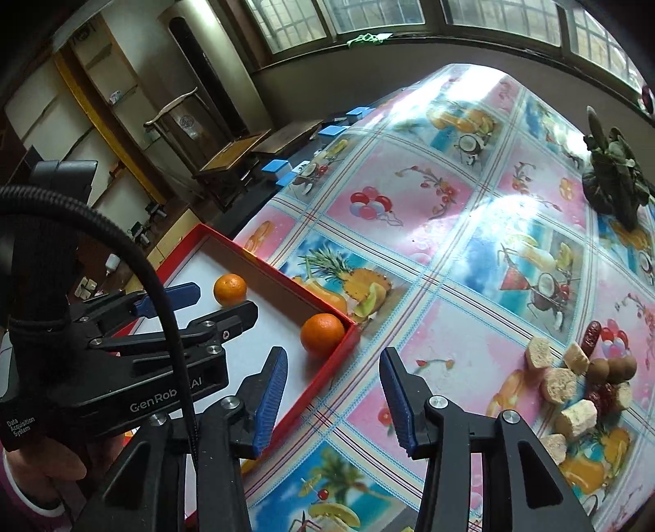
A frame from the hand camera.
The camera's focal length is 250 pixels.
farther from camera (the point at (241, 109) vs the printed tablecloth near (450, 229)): The point at (241, 109).
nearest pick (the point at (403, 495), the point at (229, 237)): The point at (403, 495).
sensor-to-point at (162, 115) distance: 973 mm.
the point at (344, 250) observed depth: 254 mm.
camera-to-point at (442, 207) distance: 241 mm.
